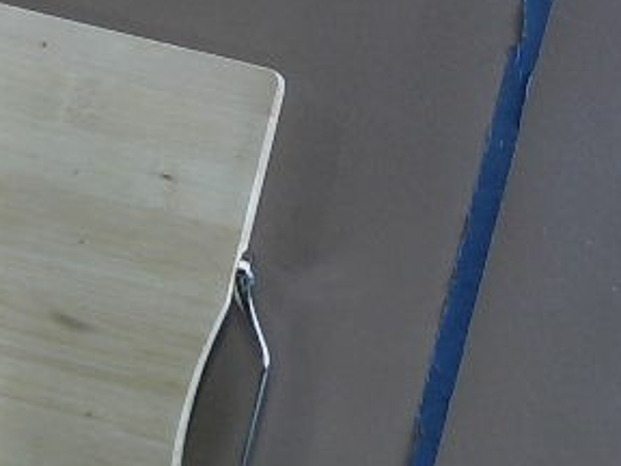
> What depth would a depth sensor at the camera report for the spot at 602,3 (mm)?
342 millimeters
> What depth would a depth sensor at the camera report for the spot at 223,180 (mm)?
344 millimeters
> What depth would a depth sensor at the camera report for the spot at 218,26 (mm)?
354 millimeters
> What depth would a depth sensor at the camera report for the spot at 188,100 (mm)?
345 millimeters
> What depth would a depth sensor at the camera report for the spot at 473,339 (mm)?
351 millimeters
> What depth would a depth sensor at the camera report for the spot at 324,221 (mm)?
353 millimeters
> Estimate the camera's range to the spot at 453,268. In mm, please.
350 millimeters
